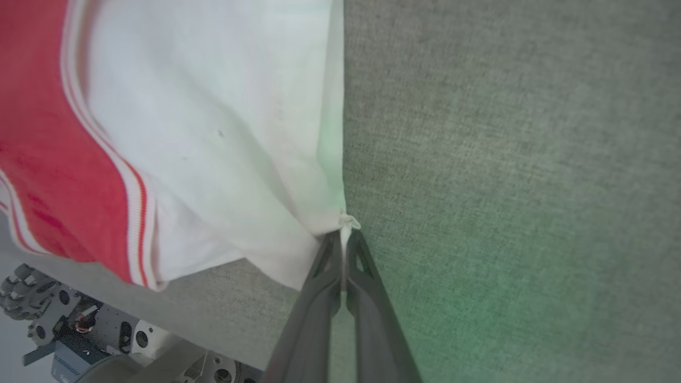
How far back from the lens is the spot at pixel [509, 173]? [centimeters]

Roughly 8.1 cm from the viewpoint.

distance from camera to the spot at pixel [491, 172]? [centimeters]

That's 8.2 cm.

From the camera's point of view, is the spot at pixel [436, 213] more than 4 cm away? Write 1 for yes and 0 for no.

1

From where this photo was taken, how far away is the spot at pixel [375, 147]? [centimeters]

I'd estimate 8.9 cm.

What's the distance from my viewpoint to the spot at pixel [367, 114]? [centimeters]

Close to 8.7 cm.

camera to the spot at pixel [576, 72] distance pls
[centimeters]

Roughly 7.4 cm from the viewpoint.

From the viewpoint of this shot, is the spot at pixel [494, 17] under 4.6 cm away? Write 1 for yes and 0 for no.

0

